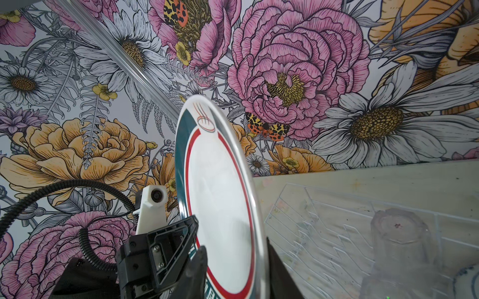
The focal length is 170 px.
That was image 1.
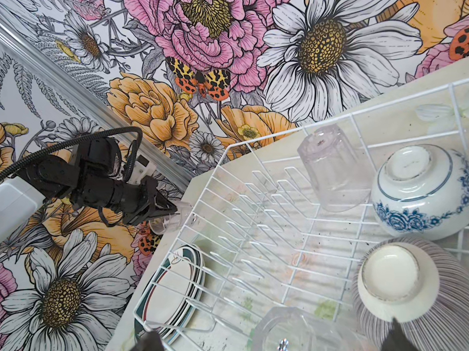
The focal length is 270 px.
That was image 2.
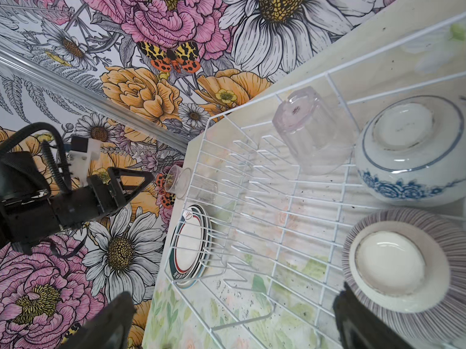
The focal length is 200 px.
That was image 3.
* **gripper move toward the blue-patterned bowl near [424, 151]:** right: 16.9 cm, up: 3.3 cm, forward: 10.9 cm
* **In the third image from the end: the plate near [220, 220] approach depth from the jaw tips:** 5.4 cm
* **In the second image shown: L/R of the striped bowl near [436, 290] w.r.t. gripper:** right
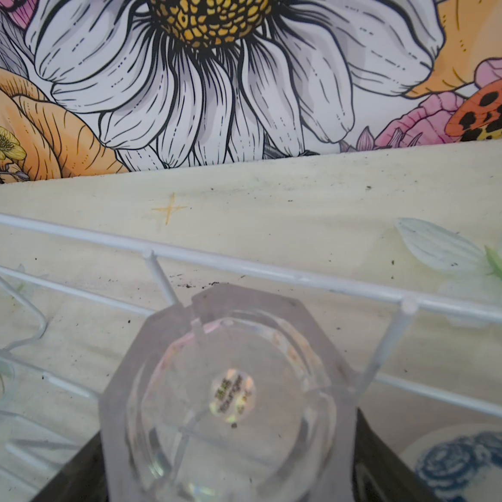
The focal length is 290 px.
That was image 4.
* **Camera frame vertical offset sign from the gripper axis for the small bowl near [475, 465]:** down
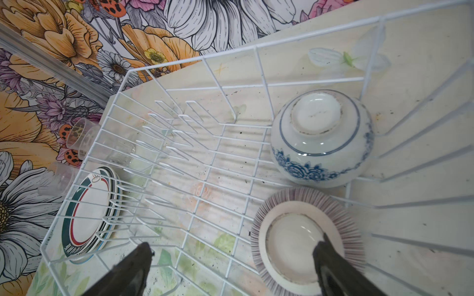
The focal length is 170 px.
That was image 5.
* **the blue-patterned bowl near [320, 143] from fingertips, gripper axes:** right: 8.6 cm, up: 2.7 cm, forward: 8.3 cm
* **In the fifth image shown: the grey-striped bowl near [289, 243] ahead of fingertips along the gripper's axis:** 3.0 cm
